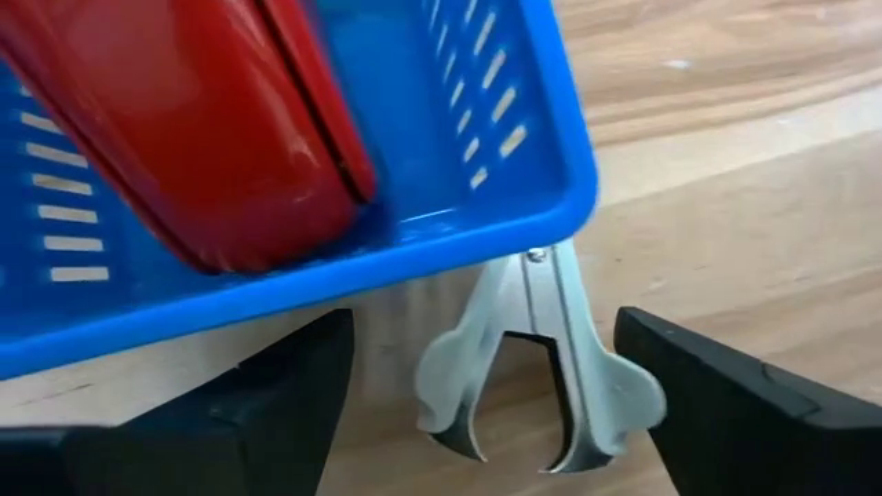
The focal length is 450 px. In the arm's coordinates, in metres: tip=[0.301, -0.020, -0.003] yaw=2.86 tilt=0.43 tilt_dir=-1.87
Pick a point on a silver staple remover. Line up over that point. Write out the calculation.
Silver staple remover: pixel (589, 369)
Where the gripper would land: (494, 322)
Offset right in the image ≈ 0.021 m
Offset up in the image ≈ -0.011 m
Image right, in the arm's axes = (cos(yaw), sin(yaw)) = (cos(2.86), sin(2.86)) = (-0.961, 0.278)
Image up, in the arm's axes = (-sin(yaw), cos(yaw)) = (-0.278, -0.961)
Move = offset right * image right + offset up * image up = 0.021 * (-0.961, 0.278) + (-0.011) * (-0.278, -0.961) = (-0.017, 0.016) m
New position = tip + move = (0.301, -0.020) + (-0.017, 0.016) = (0.284, -0.004) m
Length of the move = sqrt((-0.017)^2 + 0.016^2) = 0.023 m
Already lined up (within 0.02 m)? 0.023 >= 0.02, so no
